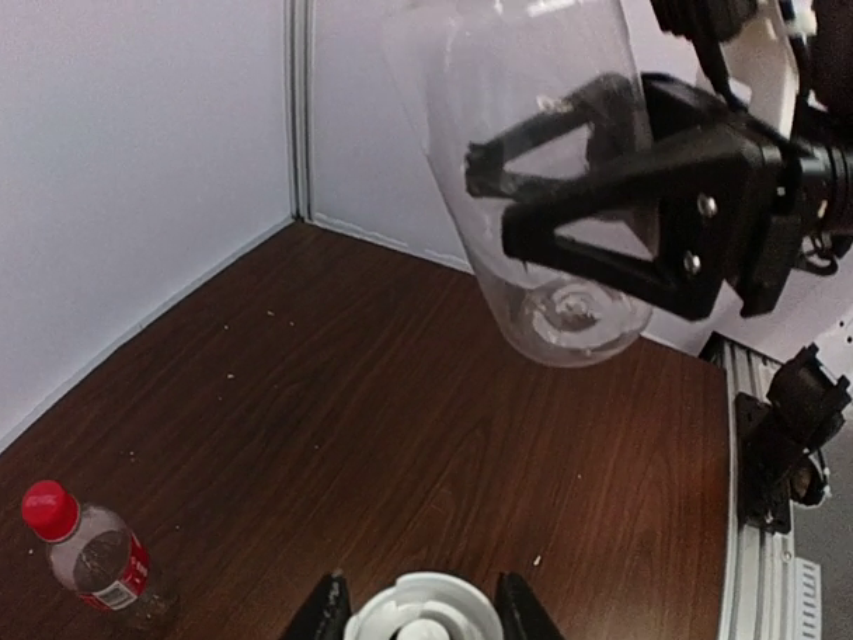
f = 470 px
If this photo were rotated 90 degrees counterclockwise, would the bottle @ (97, 557) end up nearer the bottom or top?

Bottom.

Would the right arm have the shorter reach to the bottle @ (97, 557), if arms stood at the photo's left and right edges?

No.

